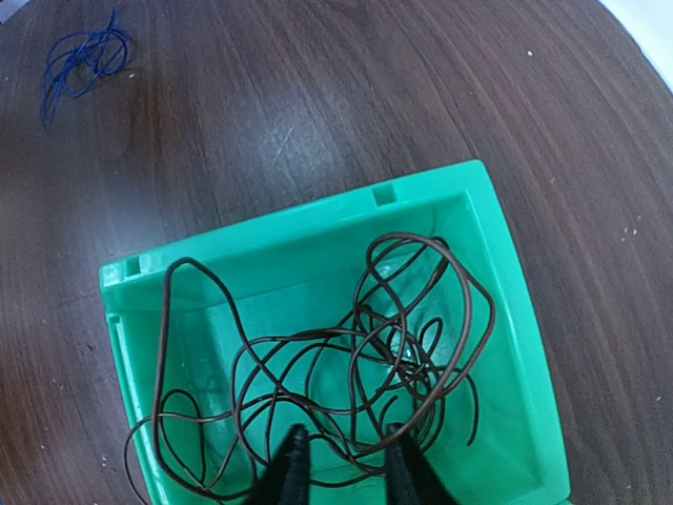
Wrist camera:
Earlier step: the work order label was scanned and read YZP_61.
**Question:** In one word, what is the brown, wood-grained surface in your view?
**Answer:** Table

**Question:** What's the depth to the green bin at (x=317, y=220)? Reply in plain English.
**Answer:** The distance between the lens and the green bin at (x=317, y=220) is 0.108 m.

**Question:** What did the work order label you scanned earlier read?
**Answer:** The work order label read YZP_61.

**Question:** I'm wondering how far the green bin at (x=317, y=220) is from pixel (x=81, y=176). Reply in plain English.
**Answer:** The distance from pixel (x=81, y=176) to the green bin at (x=317, y=220) is 0.217 m.

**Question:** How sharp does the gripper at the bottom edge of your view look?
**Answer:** Dark and somewhat blurry

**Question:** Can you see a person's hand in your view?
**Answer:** No, none is visible.

